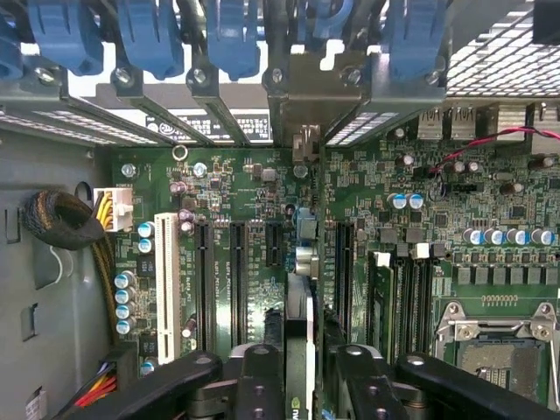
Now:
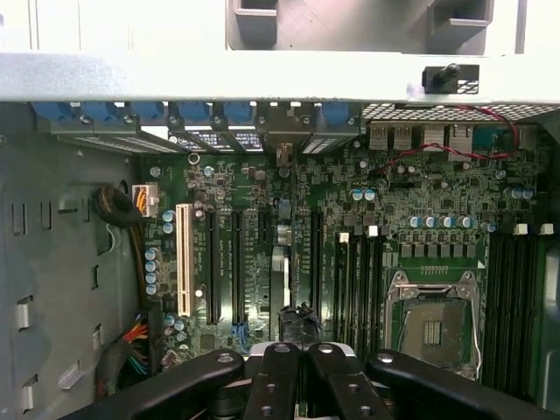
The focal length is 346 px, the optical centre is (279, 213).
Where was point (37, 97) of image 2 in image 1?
out of view
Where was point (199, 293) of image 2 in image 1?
[186, 332]
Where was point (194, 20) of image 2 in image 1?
out of view
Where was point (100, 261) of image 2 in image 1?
[41, 297]
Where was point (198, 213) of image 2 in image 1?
[185, 226]
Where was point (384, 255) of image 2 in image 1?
[433, 282]
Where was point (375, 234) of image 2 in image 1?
[426, 254]
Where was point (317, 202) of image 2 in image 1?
[344, 211]
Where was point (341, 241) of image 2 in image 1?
[379, 264]
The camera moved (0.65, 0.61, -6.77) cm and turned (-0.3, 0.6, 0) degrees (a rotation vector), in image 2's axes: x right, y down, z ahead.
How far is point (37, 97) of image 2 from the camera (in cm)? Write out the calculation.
Match in image 1: out of view, so can't triangulate
Depth ≈ 11.6 cm
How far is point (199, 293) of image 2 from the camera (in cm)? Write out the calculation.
Match in image 1: (186, 332)
Lens distortion: small
Corrected for the turn = (186, 332) rotated by (0.3, -0.6, 0) degrees = (182, 330)
Parallax in y = 330 - 293 = 37 px
Pixels from centre = 330 - 213 = 117 px
Depth = (focal length * move down - pixels from centre * move ahead) / parallax = (346 * 0.61 - 117 * (-6.77)) / 37 = (211.06 - (-792.09)) / 37 = 1003.15 / 37 = 27.1 cm
